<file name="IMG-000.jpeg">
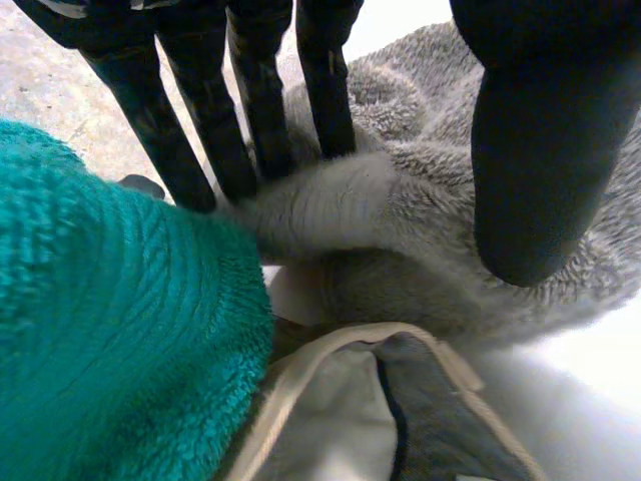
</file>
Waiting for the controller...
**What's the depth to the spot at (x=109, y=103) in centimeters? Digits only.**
51.0

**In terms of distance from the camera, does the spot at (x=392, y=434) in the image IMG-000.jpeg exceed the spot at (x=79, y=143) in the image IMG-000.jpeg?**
No.

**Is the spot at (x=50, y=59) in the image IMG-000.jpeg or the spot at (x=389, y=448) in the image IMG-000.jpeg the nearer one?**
spot at (x=389, y=448) in the image IMG-000.jpeg

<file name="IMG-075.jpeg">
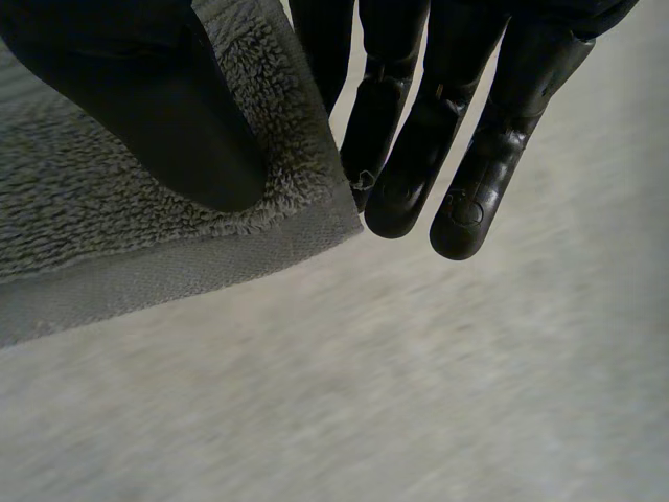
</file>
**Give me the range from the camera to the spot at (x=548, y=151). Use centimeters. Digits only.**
72.2

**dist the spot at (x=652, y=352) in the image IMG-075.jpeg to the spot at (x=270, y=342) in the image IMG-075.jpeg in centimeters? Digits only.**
84.3

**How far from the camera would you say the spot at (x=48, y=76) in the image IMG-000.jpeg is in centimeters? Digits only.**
47.0

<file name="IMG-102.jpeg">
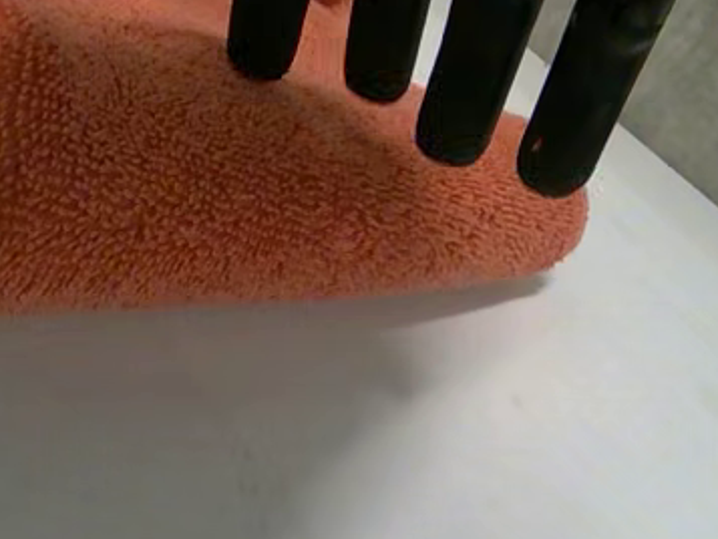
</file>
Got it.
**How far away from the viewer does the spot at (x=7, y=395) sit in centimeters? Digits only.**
12.1

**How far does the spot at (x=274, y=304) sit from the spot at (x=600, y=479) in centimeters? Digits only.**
9.4

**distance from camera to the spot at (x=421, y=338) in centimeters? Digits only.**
20.5

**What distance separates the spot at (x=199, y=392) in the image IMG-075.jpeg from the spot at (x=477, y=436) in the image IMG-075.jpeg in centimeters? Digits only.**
48.8

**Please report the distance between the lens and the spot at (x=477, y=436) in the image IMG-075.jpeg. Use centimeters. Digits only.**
71.8

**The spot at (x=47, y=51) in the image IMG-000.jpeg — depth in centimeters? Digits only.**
46.7

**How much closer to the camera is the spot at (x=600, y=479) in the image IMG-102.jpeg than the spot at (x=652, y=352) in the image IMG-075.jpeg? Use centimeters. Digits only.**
67.3

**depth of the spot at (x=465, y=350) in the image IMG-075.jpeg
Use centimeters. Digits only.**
69.4

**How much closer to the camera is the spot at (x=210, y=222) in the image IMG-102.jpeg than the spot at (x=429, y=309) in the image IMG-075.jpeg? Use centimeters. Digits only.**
52.8

